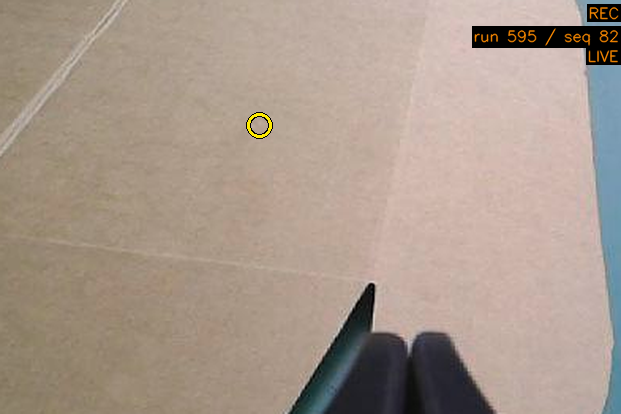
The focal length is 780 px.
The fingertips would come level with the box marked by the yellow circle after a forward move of 0.283 metres.
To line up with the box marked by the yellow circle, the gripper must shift left.
